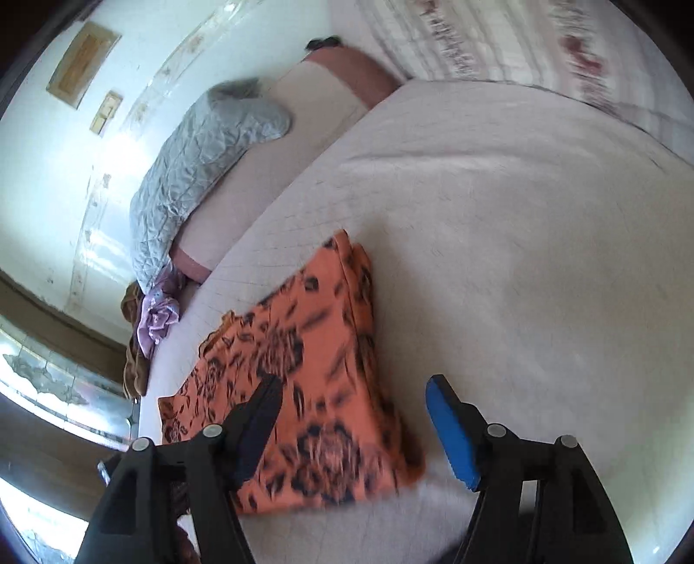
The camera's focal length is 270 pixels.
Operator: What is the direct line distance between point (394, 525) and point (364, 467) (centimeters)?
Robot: 6.0 centimeters
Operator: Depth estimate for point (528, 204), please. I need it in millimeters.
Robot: 182 millimeters
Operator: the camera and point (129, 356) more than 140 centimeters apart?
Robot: no
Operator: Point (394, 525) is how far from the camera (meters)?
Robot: 0.139 meters
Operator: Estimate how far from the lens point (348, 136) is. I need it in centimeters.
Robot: 50.1 centimeters
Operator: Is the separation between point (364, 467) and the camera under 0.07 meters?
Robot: no
